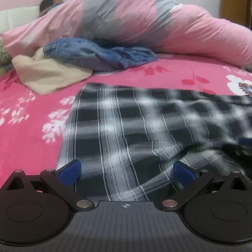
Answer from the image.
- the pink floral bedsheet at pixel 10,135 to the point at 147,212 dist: 25.8 cm.
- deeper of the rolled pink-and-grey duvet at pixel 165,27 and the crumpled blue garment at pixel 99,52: The rolled pink-and-grey duvet.
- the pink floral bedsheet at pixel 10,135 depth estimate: 19.7 cm.
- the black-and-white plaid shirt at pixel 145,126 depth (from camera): 20.3 cm.
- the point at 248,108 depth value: 24.5 cm.
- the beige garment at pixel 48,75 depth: 33.6 cm.
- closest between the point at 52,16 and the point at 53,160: The point at 53,160.
